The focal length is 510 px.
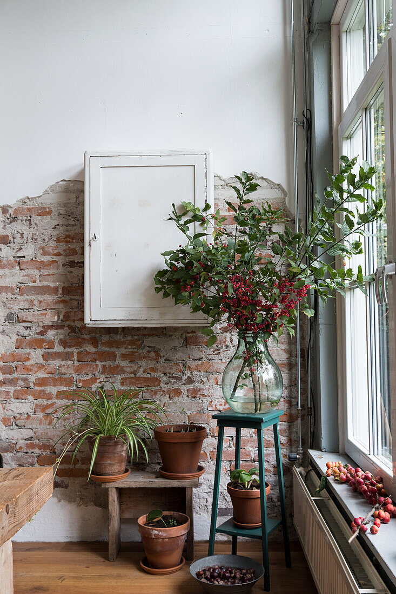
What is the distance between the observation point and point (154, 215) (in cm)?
290

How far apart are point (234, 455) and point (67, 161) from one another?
6.79 ft

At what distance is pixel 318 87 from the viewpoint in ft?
9.77

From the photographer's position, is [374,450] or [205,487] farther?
[205,487]

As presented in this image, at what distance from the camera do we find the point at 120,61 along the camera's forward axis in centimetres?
322

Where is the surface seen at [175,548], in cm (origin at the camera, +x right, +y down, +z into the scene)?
(-11, 128, 260)

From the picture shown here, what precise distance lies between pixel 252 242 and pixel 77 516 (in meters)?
1.94

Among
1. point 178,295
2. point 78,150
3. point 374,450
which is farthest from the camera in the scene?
point 78,150

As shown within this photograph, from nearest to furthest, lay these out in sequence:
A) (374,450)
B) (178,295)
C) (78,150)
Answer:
(374,450), (178,295), (78,150)

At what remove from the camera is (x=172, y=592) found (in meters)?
2.42

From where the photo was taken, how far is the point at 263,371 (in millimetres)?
2527

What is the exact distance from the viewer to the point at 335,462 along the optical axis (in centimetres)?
257

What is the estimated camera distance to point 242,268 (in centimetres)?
261

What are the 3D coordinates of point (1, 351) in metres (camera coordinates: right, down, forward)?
(-1.22, 0.34, 3.17)

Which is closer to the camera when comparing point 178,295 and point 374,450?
point 374,450

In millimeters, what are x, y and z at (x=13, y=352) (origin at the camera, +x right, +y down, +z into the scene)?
(-1143, 346, 3168)

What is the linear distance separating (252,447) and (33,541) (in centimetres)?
142

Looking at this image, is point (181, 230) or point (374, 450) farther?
point (181, 230)

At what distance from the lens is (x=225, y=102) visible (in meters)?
3.18

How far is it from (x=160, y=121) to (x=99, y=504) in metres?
2.37

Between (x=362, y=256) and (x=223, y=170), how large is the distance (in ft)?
3.48

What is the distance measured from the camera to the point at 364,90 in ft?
7.45

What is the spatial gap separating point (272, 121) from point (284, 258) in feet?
3.62
